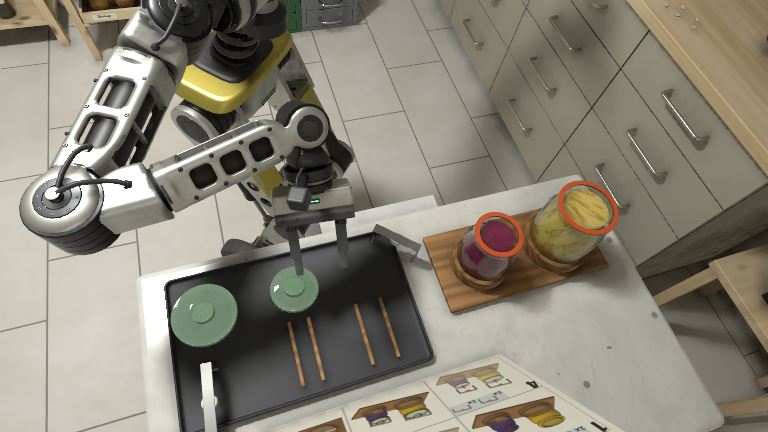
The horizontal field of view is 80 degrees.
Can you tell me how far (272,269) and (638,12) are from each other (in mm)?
1181

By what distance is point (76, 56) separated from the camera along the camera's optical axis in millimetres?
2074

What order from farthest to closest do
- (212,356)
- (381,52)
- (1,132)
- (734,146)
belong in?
(381,52) > (1,132) > (734,146) > (212,356)

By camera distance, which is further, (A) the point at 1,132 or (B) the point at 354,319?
(A) the point at 1,132

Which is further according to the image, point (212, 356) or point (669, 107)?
point (669, 107)

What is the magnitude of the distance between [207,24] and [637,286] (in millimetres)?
863

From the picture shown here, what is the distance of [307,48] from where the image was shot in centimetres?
225.7

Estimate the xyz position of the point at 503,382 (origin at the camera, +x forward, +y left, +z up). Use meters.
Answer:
(0.679, -0.176, -0.245)

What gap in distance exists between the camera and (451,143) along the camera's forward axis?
2.076 metres

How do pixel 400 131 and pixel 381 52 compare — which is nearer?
pixel 400 131

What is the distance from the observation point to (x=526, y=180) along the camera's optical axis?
2.024 meters

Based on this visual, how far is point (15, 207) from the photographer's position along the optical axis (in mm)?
1704

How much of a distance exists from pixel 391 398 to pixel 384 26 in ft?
6.923

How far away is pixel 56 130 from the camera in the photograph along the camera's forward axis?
188.0 cm

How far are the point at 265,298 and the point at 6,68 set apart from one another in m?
2.038

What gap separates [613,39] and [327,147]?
91.1cm

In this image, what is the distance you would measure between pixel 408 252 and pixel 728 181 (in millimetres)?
863

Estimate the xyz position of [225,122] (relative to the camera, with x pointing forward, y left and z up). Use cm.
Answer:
(102.1, 35.1, 20.7)

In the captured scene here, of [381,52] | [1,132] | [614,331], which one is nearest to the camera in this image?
[614,331]

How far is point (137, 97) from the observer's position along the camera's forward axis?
0.569m

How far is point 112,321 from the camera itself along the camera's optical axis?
1.552m

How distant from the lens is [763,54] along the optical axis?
1178 mm

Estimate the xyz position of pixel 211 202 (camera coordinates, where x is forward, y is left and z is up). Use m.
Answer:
(1.803, 0.675, 0.053)
